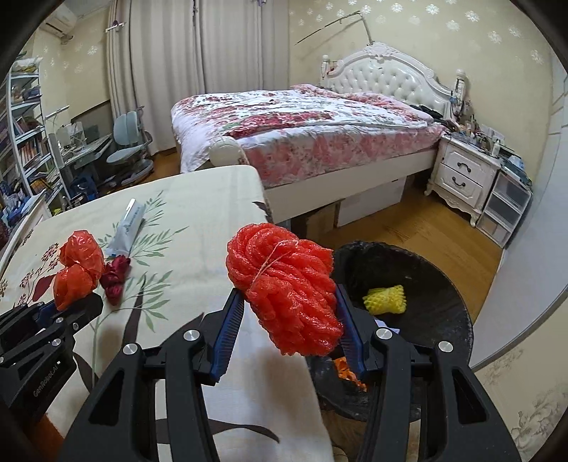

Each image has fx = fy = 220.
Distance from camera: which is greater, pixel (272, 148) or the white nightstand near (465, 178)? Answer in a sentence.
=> Of pixel (272, 148) and the white nightstand near (465, 178), the one sitting further away is the white nightstand near (465, 178).
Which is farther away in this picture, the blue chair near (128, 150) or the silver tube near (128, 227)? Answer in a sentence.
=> In terms of distance to the camera, between the blue chair near (128, 150) and the silver tube near (128, 227) the larger belongs to the blue chair.
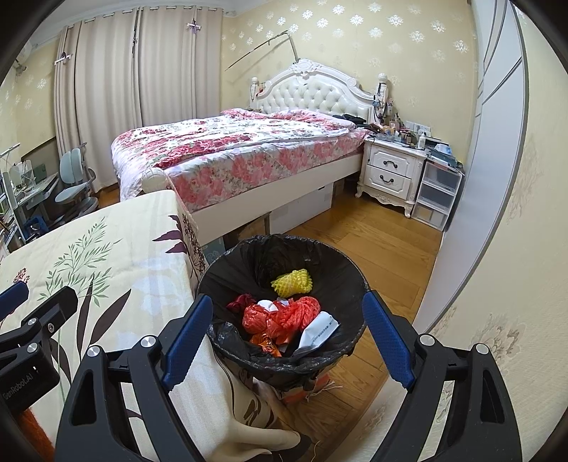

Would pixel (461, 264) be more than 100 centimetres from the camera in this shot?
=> nope
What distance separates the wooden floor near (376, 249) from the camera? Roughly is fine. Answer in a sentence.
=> Measured from the camera, the wooden floor near (376, 249) is 131 centimetres away.
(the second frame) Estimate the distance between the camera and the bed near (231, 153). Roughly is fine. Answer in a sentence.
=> The z-distance from the camera to the bed near (231, 153) is 83 centimetres.
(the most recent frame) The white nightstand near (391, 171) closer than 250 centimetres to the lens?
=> yep
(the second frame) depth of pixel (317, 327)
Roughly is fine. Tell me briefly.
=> Measured from the camera, pixel (317, 327) is 29 centimetres away.
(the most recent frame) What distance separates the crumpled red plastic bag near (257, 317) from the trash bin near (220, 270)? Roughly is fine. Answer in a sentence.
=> The direct distance between the crumpled red plastic bag near (257, 317) and the trash bin near (220, 270) works out to 10 centimetres.
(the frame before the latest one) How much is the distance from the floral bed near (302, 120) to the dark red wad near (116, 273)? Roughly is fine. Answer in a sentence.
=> The 3D distance between the floral bed near (302, 120) and the dark red wad near (116, 273) comes to 79 centimetres.
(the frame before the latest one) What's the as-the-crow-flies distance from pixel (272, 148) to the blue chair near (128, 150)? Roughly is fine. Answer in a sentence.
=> The segment joining pixel (272, 148) and the blue chair near (128, 150) has a length of 211 centimetres.
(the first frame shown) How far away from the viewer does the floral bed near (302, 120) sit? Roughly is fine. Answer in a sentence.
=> Looking through the camera, the floral bed near (302, 120) is about 75 centimetres away.
